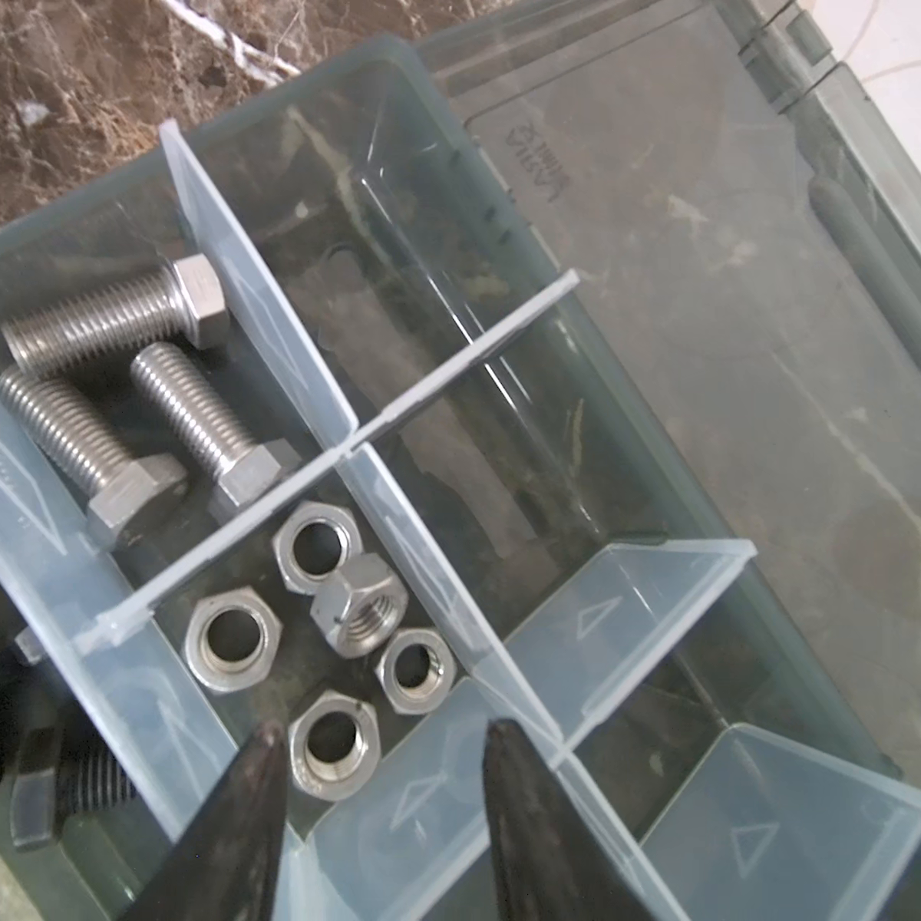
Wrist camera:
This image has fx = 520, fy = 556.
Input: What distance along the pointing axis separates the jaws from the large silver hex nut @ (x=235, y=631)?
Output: Approximately 0.05 metres.
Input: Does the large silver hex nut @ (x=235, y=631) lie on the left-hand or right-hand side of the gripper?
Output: Left, no doubt.
